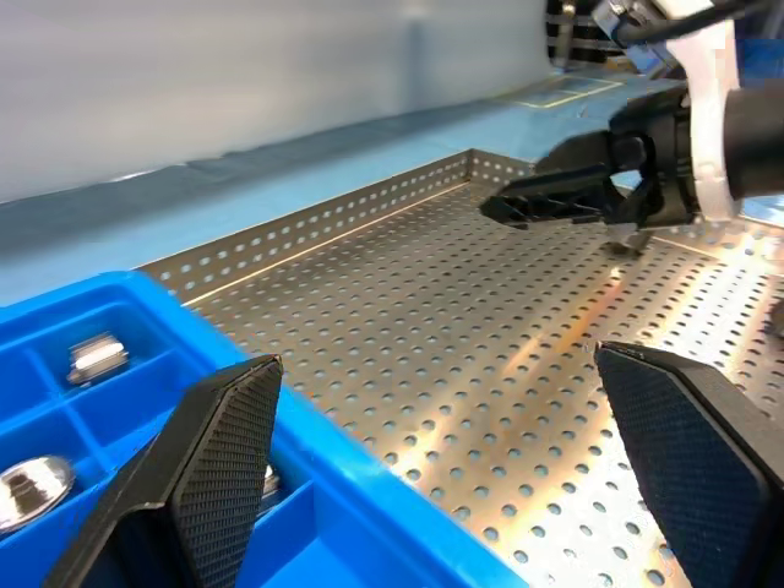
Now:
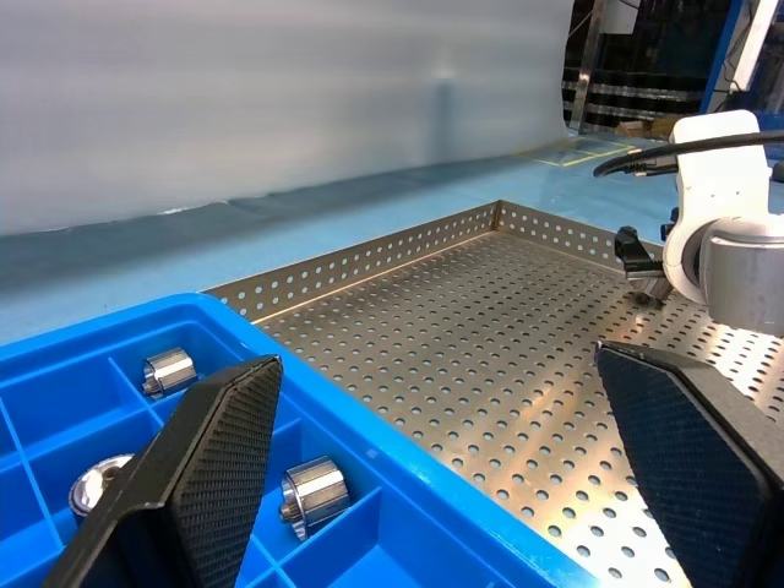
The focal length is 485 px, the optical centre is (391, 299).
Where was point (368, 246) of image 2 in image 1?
[326, 207]
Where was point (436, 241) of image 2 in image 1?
[403, 197]
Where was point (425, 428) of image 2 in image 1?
[378, 404]
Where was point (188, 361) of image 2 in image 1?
[116, 347]
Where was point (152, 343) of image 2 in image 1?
[76, 329]
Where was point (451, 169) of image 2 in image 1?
[426, 117]
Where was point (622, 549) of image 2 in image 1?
[581, 526]
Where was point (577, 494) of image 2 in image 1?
[536, 468]
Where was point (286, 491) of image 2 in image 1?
hidden
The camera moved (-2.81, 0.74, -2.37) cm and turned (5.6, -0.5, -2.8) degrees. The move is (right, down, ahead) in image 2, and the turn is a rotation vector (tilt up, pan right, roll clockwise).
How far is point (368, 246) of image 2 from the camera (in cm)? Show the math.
In image 1: (326, 207)
Lens distortion: small
With the camera's turn undone = (326, 207) rotated by (-5.6, 0.5, 2.8) degrees = (335, 253)
Parallax in x = 335 - 368 = -33 px
Pixels from centre = 335 - 391 = -56 px
Depth = (focal length · move right - pixels from centre · move ahead) / parallax = (485 · (-2.81) - (-56) · (-2.37)) / (-33) = (-1362.85 - 132.72) / (-33) = -1495.57 / (-33) = 45.3 cm
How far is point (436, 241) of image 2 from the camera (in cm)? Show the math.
In image 1: (403, 197)
Lens distortion: small
With the camera's turn undone = (403, 197) rotated by (-5.6, 0.5, 2.8) degrees = (411, 246)
Parallax in x = 411 - 436 = -25 px
Pixels from centre = 411 - 391 = 20 px
Depth = (focal length · move right - pixels from centre · move ahead) / parallax = (485 · (-2.81) - 20 · (-2.37)) / (-25) = (-1362.85 - (-47.4)) / (-25) = -1315.45 / (-25) = 52.6 cm
